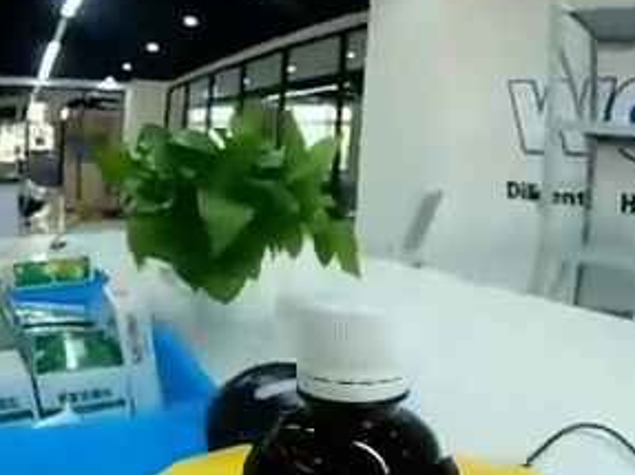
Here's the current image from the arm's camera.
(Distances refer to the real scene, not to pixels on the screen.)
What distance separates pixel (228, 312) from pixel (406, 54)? 2.80 metres
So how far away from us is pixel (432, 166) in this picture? 2.93 metres
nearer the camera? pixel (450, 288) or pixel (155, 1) pixel (450, 288)
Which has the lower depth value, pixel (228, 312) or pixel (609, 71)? pixel (228, 312)
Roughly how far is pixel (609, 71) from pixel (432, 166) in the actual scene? 1.28 metres
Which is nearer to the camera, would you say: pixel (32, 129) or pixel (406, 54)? pixel (406, 54)
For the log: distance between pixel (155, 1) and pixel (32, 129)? 2.60 metres
